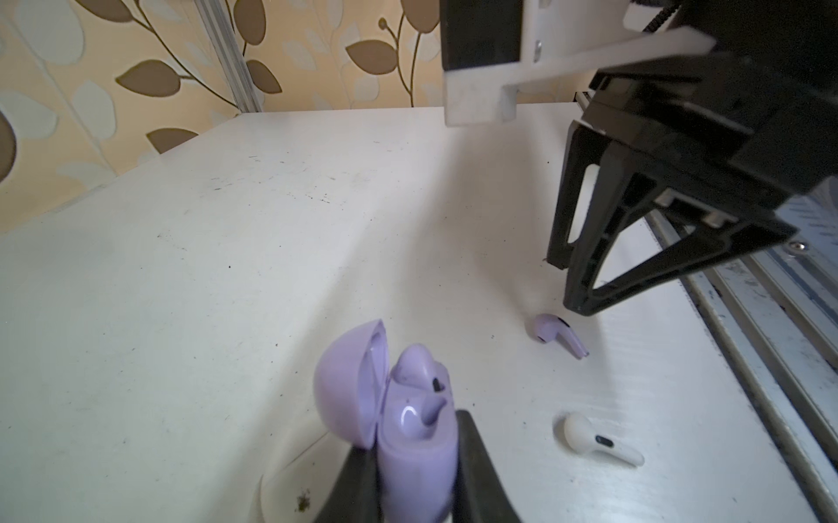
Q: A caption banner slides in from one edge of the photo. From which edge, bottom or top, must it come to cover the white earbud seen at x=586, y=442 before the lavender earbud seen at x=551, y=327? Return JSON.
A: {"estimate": "bottom"}
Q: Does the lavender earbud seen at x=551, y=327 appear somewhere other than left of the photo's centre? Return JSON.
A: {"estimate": "yes"}
